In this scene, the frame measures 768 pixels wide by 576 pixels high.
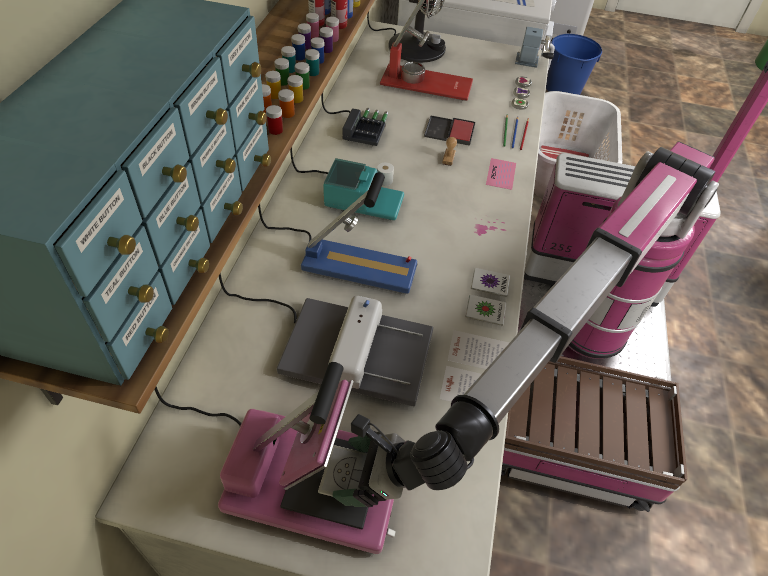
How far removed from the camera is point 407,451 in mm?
942

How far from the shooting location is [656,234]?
1.307m

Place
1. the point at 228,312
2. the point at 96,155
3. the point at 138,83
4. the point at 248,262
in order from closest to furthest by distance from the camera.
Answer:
the point at 96,155 → the point at 138,83 → the point at 228,312 → the point at 248,262

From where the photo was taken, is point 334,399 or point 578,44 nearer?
point 334,399

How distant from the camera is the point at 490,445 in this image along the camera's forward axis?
3.900 feet

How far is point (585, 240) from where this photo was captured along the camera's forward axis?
195.8cm

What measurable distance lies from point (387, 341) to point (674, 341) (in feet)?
5.060

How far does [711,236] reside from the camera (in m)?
2.746

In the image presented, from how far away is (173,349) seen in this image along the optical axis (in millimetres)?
761

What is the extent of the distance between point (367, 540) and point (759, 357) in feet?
6.493

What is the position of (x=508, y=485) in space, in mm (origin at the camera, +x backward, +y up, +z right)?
(-1925, -638, 402)

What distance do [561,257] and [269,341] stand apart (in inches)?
44.98

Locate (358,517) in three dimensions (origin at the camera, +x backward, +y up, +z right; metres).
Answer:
(-1.033, -0.398, -0.044)

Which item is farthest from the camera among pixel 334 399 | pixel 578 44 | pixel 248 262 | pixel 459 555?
pixel 578 44

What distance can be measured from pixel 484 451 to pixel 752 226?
2.321 m

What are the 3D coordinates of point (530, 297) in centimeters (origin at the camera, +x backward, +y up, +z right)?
(-211.6, -3.4, 52.0)

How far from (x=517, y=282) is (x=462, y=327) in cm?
20.7

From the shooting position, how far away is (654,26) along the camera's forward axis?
13.376 ft

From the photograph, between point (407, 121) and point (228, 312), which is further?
point (407, 121)

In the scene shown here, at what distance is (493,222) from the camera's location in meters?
1.608

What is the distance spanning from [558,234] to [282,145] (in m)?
1.203

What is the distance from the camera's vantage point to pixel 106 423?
1031mm

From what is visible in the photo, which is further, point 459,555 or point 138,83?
point 459,555
